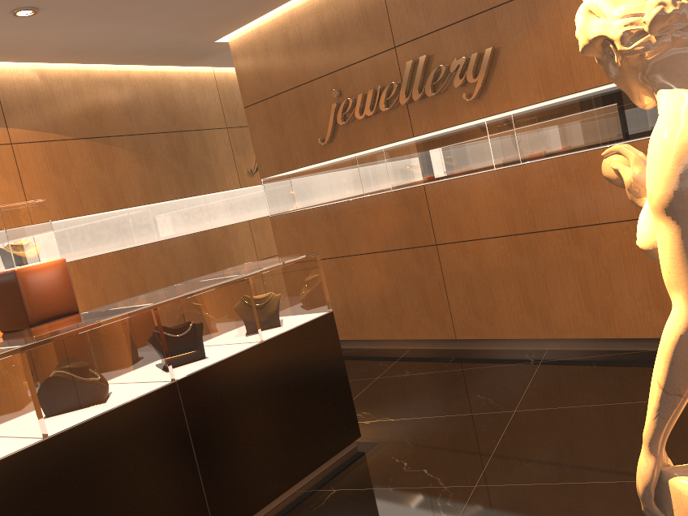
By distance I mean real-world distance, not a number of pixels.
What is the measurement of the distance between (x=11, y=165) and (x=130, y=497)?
4458mm

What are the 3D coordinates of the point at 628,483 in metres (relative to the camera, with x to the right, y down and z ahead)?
(1.27, 1.00, 3.17)

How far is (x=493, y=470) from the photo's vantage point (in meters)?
3.62

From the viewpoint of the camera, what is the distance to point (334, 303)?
23.4ft

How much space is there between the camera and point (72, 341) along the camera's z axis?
295 centimetres

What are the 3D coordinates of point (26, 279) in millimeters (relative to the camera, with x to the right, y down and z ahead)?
(-2468, 167, 5663)

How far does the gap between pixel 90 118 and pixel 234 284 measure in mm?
4345

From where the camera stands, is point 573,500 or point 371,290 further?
point 371,290

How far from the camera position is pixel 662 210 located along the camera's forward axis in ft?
3.98

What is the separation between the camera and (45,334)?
9.81 ft

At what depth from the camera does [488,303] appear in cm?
580

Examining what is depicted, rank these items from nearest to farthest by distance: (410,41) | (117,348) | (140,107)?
(117,348) → (410,41) → (140,107)

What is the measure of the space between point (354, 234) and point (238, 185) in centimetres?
261

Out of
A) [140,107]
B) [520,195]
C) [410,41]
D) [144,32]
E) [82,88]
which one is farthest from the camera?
[140,107]

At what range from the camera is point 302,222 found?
721cm

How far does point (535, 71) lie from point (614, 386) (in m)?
2.24

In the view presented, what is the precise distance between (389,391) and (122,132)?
413cm

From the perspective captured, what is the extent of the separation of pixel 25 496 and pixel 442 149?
4067 millimetres

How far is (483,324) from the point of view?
19.3ft

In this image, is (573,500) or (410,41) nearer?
(573,500)

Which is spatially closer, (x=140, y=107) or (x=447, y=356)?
(x=447, y=356)

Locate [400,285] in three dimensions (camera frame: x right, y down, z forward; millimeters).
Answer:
(507, 244, 6448)

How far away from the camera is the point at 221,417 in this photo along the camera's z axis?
3.52 m
